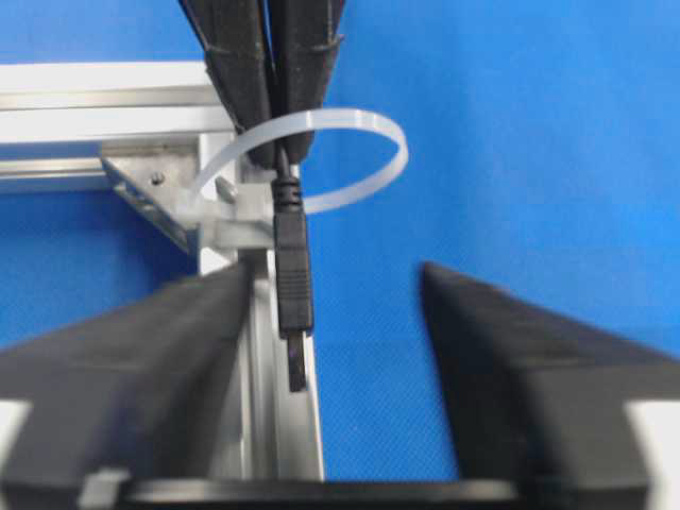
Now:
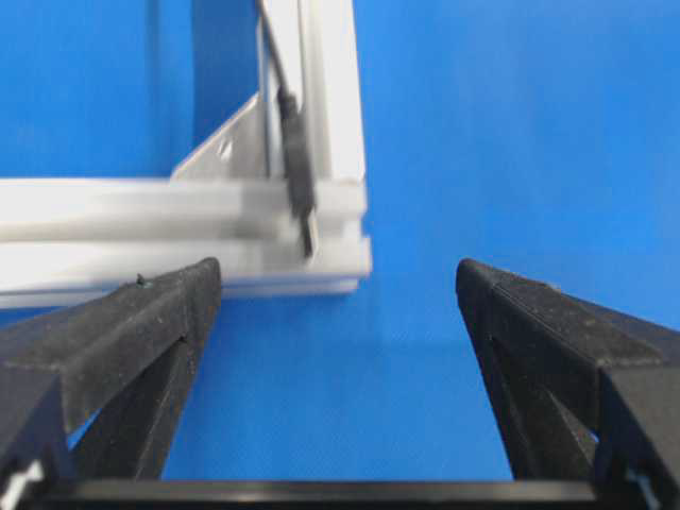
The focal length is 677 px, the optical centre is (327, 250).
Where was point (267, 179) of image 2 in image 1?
out of view
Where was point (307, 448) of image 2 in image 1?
out of view
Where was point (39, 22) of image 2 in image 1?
out of view
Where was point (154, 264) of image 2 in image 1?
out of view
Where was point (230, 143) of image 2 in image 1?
out of view
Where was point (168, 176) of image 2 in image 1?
out of view
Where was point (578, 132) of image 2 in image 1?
out of view
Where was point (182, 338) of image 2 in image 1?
on the gripper
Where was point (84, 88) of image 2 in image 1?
out of view
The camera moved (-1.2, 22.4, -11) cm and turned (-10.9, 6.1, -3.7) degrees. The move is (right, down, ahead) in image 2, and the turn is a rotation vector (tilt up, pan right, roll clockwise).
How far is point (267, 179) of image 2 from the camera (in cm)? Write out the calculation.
Match in image 1: out of view, so can't triangulate
Depth: about 19.7 cm
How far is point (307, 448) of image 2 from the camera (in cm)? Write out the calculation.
Match in image 1: out of view, so can't triangulate
Depth: about 20.1 cm
